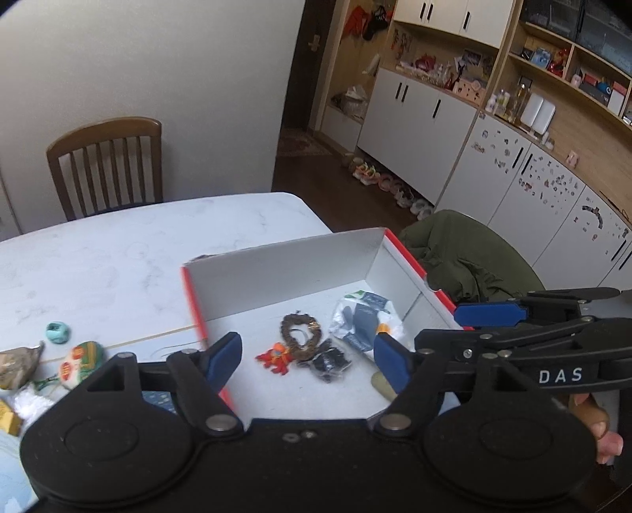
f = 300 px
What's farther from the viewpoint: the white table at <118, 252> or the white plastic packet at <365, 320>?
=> The white table.
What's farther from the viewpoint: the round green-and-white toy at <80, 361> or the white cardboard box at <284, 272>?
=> The white cardboard box.
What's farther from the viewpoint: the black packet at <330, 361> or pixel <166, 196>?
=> Pixel <166, 196>.
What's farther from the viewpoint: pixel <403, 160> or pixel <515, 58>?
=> Pixel <403, 160>.
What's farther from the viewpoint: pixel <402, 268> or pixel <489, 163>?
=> Pixel <489, 163>.
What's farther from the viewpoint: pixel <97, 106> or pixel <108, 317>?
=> Pixel <97, 106>.
